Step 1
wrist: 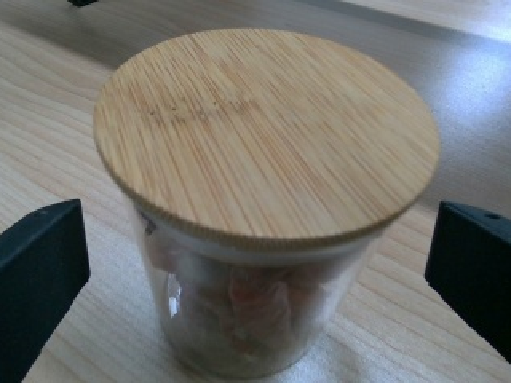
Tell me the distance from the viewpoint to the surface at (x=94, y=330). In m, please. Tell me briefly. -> About 0.127 meters.
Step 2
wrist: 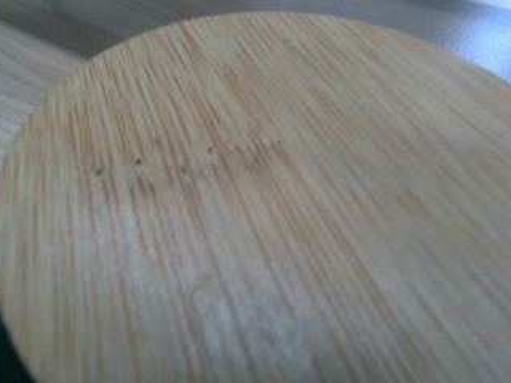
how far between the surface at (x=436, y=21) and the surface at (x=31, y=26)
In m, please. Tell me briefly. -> Just about 0.299 meters.
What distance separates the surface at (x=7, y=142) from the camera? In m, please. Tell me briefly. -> Roughly 0.157 meters from the viewpoint.
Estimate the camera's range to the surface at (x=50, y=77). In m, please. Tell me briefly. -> Approximately 0.193 meters.
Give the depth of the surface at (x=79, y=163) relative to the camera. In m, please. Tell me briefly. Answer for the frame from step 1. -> It's about 0.180 meters away.
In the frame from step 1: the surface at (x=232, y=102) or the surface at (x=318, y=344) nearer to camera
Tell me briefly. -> Pretty sure it's the surface at (x=232, y=102).
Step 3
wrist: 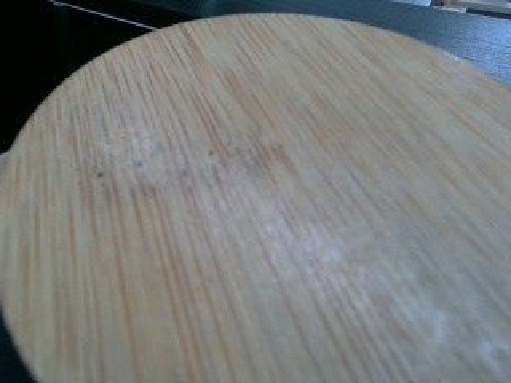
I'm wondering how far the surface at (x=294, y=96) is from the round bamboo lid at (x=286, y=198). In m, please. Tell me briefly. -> That's roughly 0.028 meters.
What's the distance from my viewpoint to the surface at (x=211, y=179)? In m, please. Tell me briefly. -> Around 0.061 meters.
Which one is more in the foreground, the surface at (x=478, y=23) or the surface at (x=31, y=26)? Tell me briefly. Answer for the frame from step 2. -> Pretty sure it's the surface at (x=31, y=26).
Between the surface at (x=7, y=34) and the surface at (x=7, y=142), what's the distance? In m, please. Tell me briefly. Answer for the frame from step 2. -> I get 0.120 meters.
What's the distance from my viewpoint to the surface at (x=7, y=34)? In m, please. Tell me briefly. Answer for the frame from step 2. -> 0.224 meters, roughly.
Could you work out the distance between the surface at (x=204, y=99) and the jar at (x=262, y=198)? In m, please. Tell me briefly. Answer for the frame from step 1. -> roughly 0.031 meters
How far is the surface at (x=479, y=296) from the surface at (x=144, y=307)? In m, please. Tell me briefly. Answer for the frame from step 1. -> Around 0.111 meters.
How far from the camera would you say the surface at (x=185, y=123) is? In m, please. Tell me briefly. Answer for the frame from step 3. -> The surface at (x=185, y=123) sits about 0.070 meters away.
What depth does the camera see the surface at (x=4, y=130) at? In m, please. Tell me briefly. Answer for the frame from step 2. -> About 0.162 meters from the camera.
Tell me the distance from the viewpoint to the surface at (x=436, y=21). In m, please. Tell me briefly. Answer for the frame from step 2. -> Around 0.274 meters.
